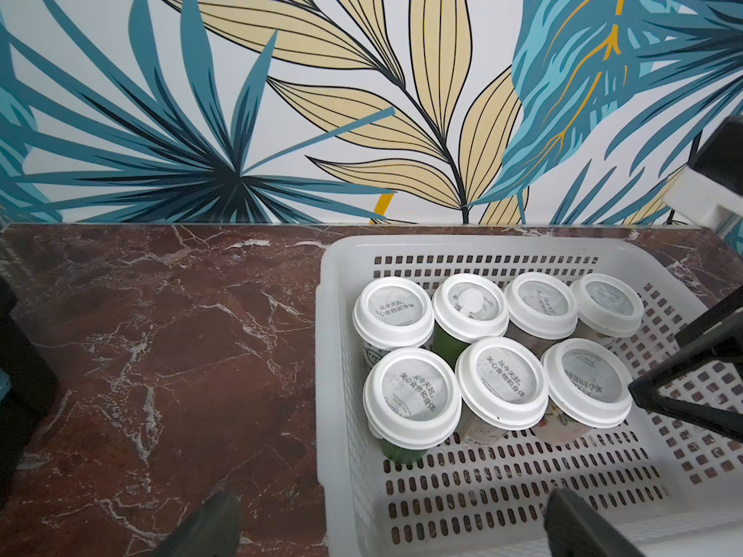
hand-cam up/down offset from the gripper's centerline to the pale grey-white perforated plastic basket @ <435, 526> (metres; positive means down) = +0.174
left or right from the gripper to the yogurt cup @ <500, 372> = right
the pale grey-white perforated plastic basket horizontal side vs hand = right
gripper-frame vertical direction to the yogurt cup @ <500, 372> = down
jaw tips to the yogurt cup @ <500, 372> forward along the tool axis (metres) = 0.159
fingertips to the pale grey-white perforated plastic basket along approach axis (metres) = 0.105
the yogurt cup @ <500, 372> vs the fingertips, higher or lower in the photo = higher
